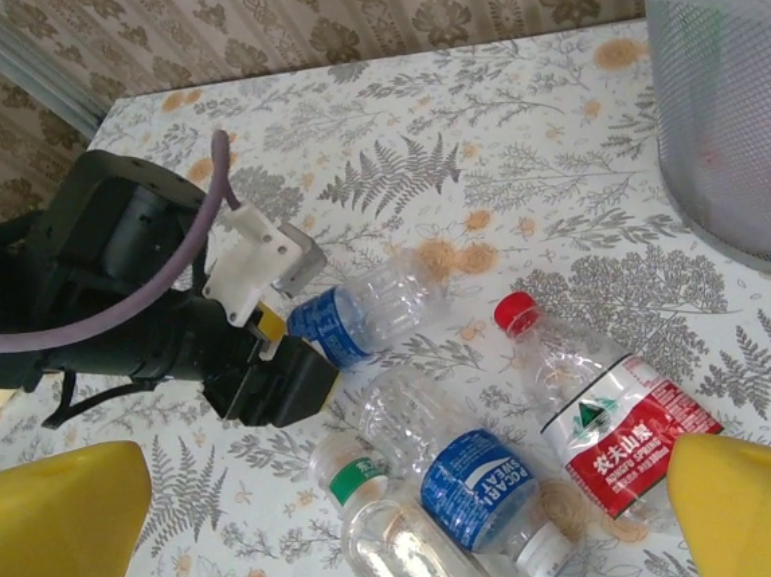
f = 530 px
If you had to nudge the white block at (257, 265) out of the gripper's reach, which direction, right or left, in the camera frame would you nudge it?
Left
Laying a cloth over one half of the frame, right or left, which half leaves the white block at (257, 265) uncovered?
Right
